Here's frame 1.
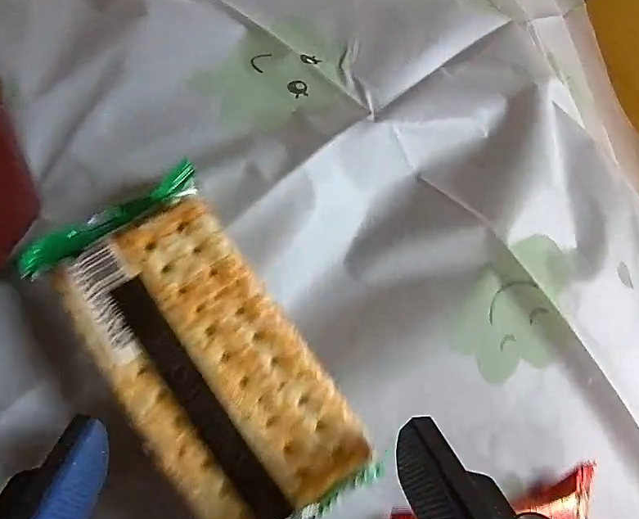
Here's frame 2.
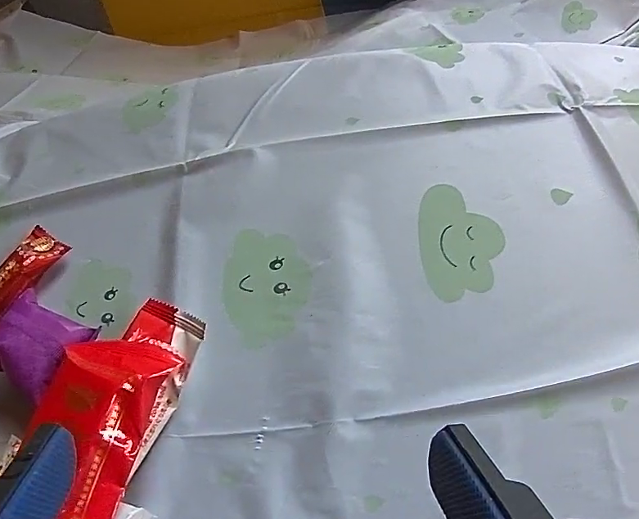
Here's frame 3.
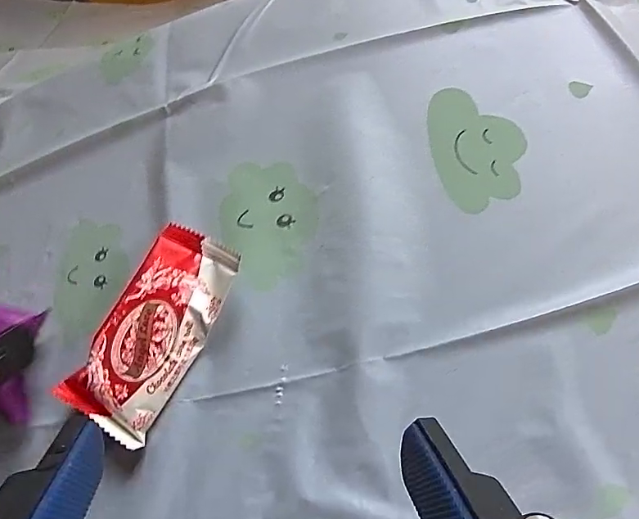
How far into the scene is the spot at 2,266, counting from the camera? That's 242 mm.
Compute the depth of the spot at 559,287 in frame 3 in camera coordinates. About 173 mm from the camera.
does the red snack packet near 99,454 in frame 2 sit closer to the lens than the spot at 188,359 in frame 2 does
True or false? True.
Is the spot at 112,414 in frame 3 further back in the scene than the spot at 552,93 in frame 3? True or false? False.
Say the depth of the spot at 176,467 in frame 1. 107 mm.
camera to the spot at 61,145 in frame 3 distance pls It's roughly 276 mm from the lens.
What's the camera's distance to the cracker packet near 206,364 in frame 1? The camera is 117 mm from the cracker packet near 206,364 in frame 1.
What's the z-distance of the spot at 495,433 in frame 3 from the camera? Somewhere near 155 mm.
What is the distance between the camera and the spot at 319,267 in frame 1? Somewhere near 158 mm.
